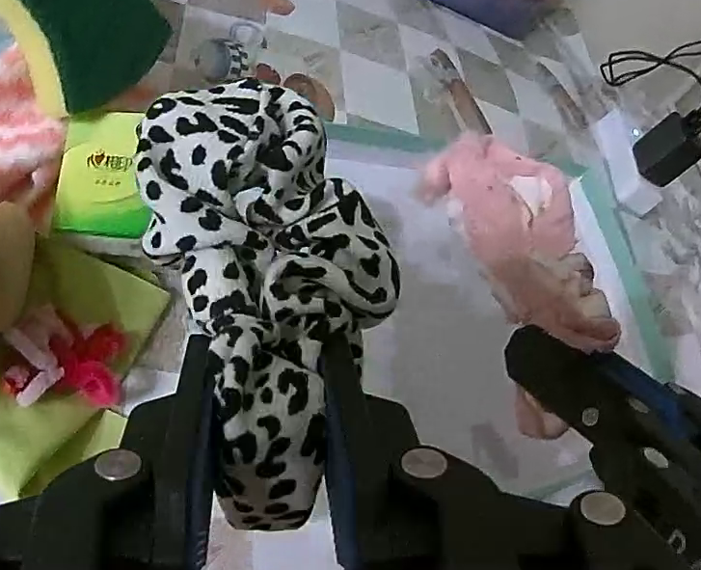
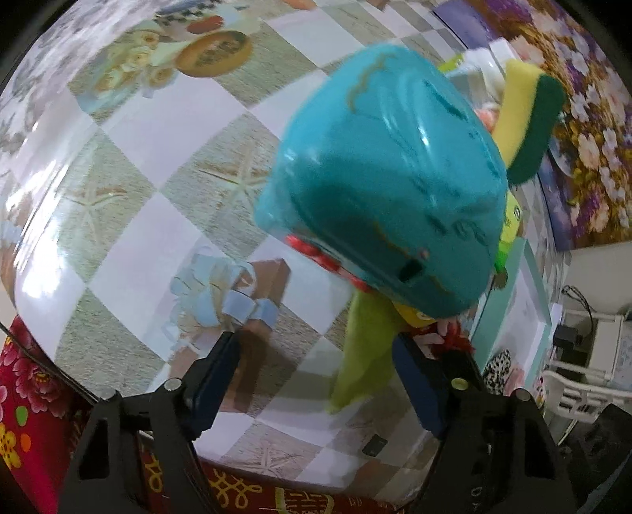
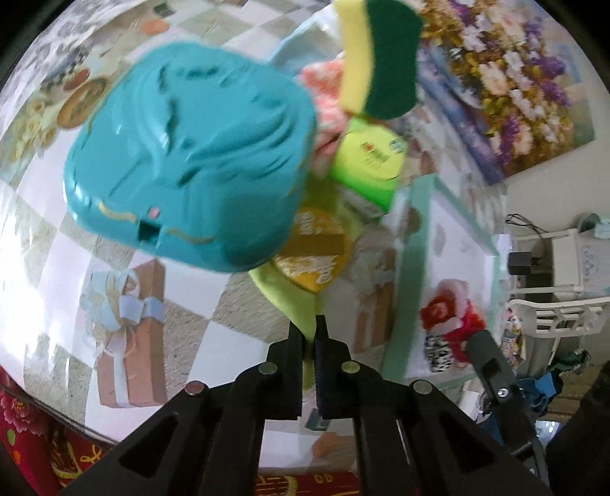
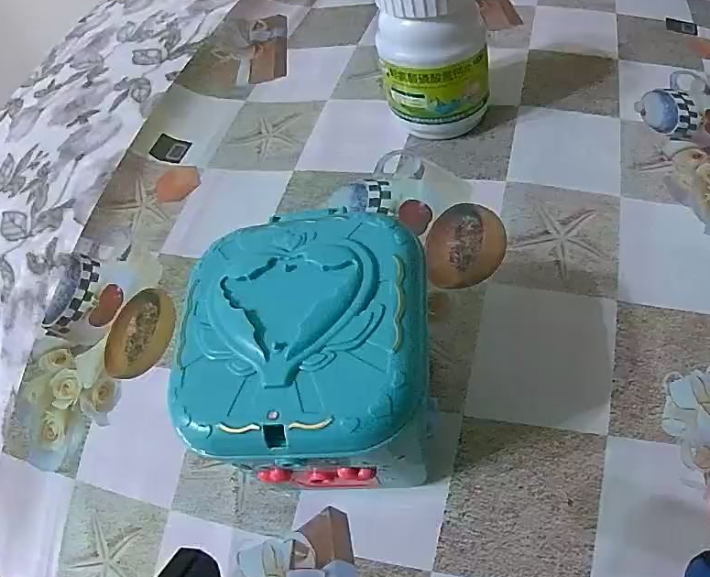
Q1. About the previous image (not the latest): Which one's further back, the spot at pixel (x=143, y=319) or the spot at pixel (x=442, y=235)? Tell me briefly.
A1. The spot at pixel (x=442, y=235).

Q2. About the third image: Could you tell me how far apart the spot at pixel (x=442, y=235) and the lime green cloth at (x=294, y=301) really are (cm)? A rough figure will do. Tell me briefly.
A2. approx 22 cm

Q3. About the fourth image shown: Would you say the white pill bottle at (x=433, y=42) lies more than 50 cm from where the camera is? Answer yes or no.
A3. no

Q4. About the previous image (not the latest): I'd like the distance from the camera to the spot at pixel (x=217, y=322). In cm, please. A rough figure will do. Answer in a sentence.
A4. Its depth is about 12 cm.

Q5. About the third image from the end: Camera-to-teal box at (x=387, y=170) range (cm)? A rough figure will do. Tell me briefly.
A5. Roughly 5 cm from the viewpoint.

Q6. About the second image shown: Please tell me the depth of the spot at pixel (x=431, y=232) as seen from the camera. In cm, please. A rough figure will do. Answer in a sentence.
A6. I'd say 5 cm.

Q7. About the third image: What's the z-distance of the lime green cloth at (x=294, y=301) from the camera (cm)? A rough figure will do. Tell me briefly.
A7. 10 cm, roughly.

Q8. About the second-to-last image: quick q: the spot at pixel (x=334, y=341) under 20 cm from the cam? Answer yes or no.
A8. yes

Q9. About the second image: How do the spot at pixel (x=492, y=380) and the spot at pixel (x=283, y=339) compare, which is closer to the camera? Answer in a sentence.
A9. The nearer one is the spot at pixel (x=283, y=339).

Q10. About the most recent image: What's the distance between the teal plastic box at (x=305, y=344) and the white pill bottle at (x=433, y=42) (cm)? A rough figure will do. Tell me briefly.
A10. ~18 cm

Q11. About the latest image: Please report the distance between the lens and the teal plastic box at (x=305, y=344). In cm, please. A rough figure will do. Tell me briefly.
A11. Depth: 16 cm.

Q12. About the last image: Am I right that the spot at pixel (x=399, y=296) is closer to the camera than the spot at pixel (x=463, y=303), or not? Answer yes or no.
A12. yes

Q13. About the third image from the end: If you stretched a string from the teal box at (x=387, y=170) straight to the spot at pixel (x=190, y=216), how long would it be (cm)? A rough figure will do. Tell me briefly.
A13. Around 10 cm.

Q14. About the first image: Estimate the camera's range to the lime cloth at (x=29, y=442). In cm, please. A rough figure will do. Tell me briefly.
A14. Somewhere near 20 cm.

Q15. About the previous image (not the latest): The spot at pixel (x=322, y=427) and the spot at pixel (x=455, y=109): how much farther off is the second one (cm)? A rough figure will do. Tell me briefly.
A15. 15 cm farther.

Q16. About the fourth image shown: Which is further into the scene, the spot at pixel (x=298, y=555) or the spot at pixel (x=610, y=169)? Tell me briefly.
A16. Probably the spot at pixel (x=610, y=169).

